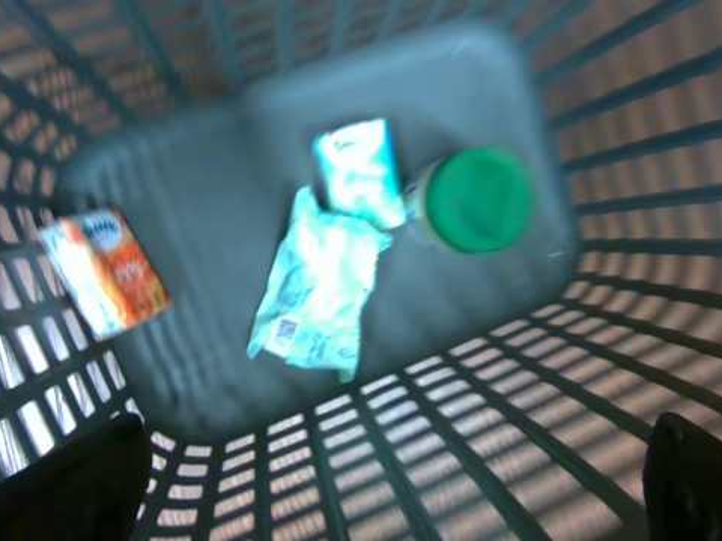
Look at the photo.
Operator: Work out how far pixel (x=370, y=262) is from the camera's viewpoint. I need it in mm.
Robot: Approx. 342 mm
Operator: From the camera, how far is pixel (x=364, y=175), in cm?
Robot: Approx. 34 cm
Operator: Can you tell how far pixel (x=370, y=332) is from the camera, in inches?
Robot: Approx. 15 in
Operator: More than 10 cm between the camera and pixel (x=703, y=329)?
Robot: Yep
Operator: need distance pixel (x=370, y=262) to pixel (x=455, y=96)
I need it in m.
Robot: Approx. 0.15 m
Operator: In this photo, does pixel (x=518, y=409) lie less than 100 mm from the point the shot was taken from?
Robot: Nope
